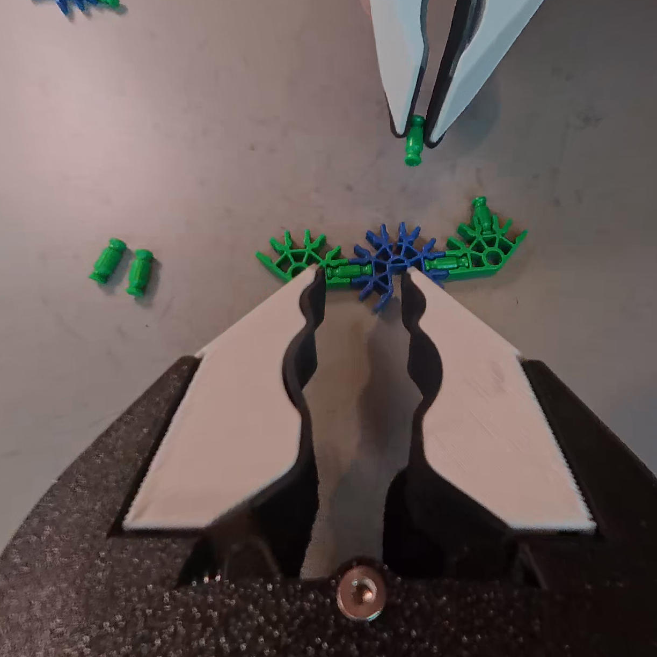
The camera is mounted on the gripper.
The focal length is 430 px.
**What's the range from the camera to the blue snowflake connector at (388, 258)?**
approximately 17.0 cm

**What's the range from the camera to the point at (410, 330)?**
approximately 12.7 cm

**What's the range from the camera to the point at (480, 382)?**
approximately 8.7 cm

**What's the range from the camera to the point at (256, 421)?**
approximately 8.2 cm

